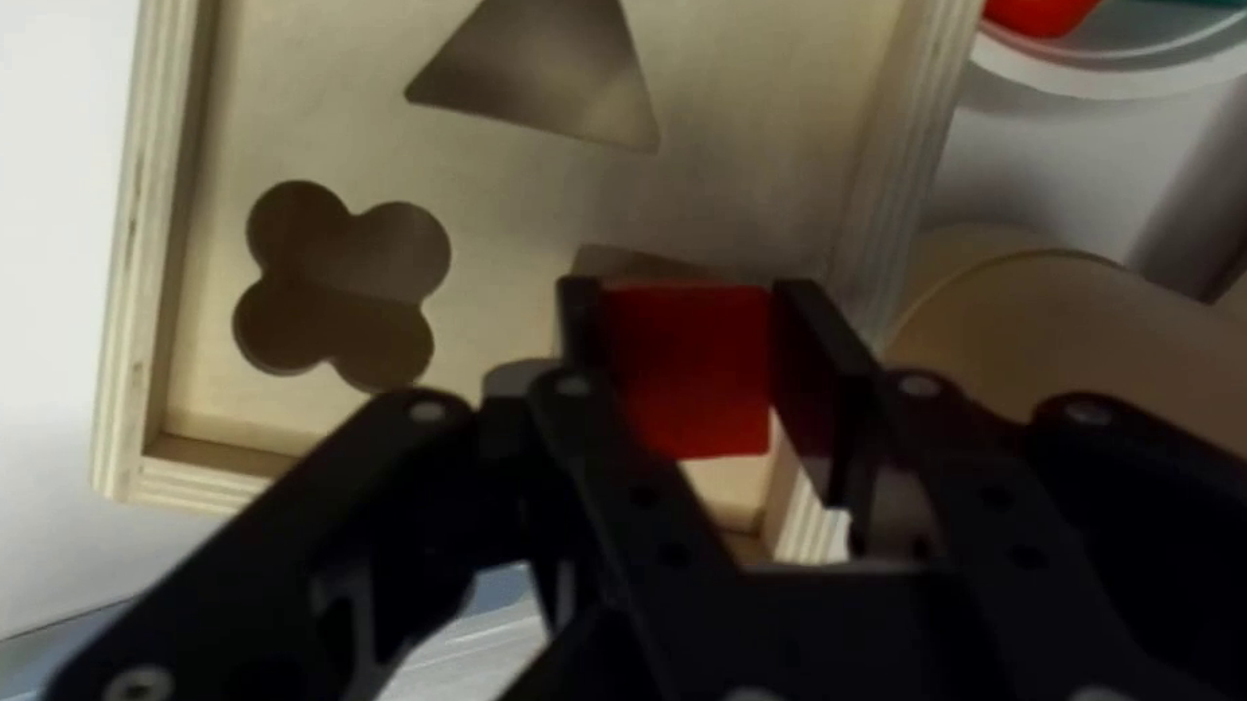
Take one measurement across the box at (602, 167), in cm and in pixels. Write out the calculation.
Actual size ≈ 14.2 cm
Opposite edges: (129, 108), (921, 208)
Size in the image = √((921 - 129)² + (208 - 108)²) = 798 px
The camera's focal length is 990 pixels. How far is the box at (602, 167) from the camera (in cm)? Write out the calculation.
Depth = focal length × actual size / size in the image = 990 × 14.2 / 798 = 17.6 cm
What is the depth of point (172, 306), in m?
0.184
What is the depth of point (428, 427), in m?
0.115
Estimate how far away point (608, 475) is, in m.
0.100
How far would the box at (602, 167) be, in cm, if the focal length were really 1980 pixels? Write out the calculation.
Depth = focal length × actual size / size in the image = 1980 × 14.2 / 798 = 35.2 cm
